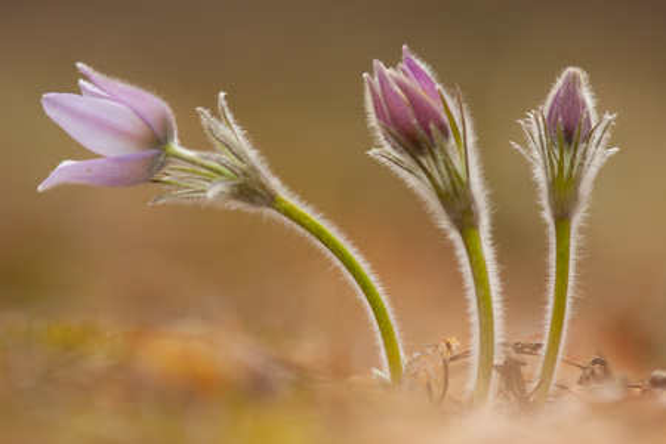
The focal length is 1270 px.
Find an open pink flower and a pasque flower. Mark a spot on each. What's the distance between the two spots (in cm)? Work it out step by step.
Open pink flower: pixel (111, 132), depth ≈ 32.3 cm
Pasque flower: pixel (441, 181), depth ≈ 33.0 cm
Gap in the image plane ≈ 8.6 cm
Depth gap = 33.0 - 32.3 = 0.7 cm
Distance = √(gap in the image plane² + depth gap²) = √(8.6² + 0.7²) = 8.6 cm
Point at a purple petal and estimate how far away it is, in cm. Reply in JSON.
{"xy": [107, 170], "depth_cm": 32.0}
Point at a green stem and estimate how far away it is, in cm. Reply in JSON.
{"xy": [355, 274], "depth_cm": 33.0}
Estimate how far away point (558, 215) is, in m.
0.337
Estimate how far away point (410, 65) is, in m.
0.332
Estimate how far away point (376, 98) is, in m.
0.328
